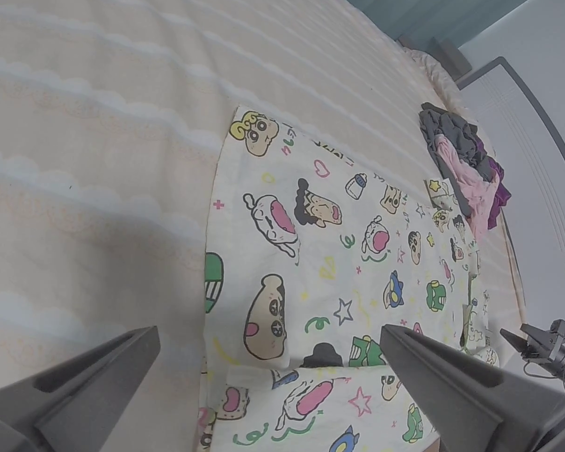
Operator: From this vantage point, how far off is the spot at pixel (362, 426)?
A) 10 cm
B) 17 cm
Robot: B)
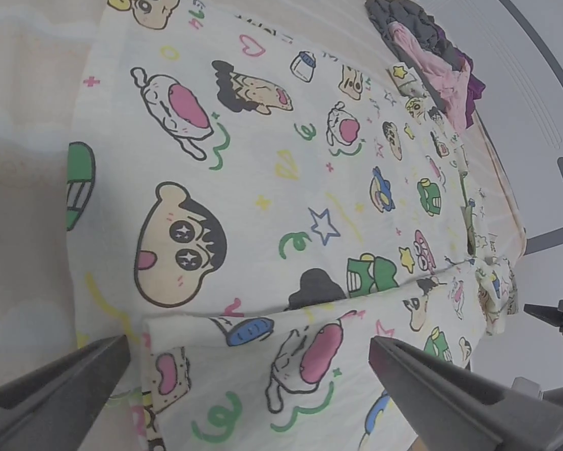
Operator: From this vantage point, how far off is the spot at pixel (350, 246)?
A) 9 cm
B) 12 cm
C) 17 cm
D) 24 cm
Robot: C)
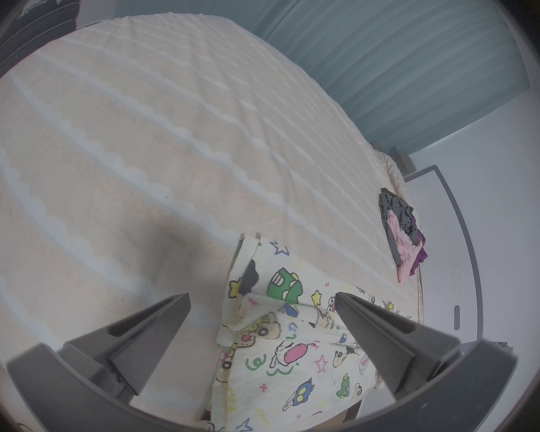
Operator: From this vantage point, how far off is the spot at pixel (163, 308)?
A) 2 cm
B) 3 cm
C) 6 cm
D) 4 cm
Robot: C)
